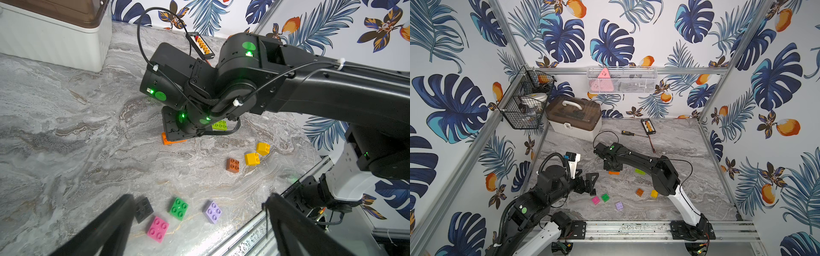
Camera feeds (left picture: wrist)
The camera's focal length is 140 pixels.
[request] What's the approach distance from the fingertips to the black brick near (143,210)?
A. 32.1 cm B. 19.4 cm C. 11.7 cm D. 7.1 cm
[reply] C
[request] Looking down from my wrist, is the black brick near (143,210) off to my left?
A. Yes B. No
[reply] A
